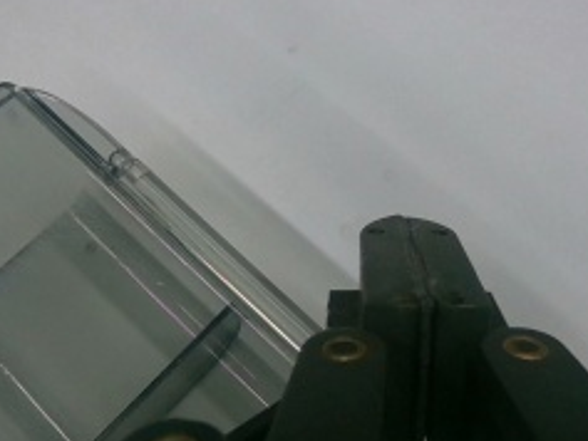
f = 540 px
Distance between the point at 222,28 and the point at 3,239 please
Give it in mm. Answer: 90 mm
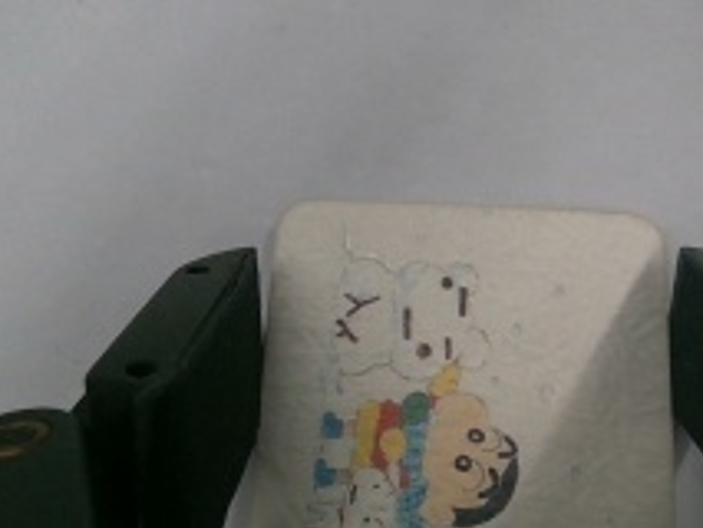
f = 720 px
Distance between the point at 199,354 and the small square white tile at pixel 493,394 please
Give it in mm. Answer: 37 mm
